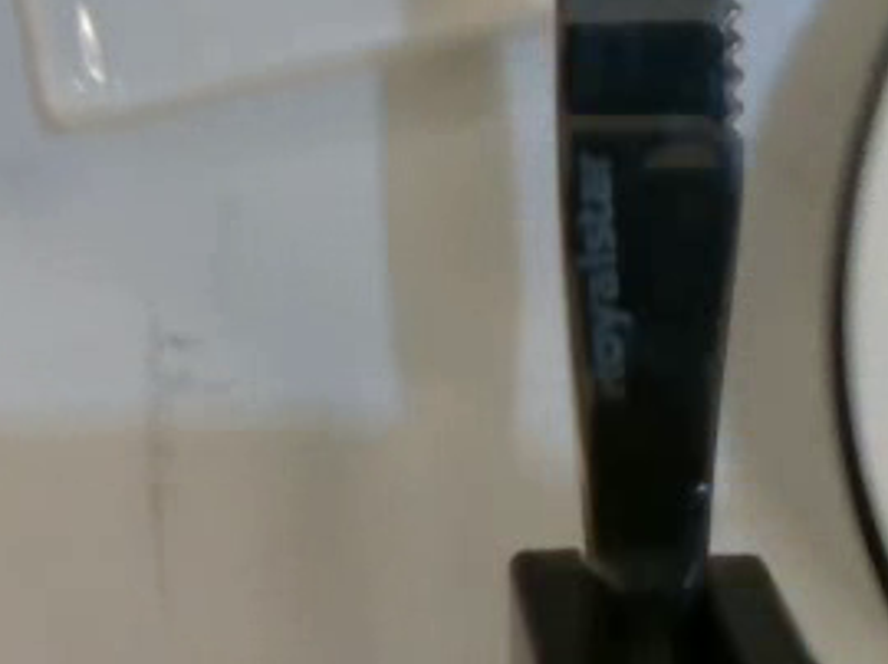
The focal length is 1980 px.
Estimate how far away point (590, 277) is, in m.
0.161
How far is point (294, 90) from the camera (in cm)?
27.5
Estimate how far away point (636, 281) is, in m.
0.160
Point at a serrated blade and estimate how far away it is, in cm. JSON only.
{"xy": [652, 159], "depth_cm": 15.5}
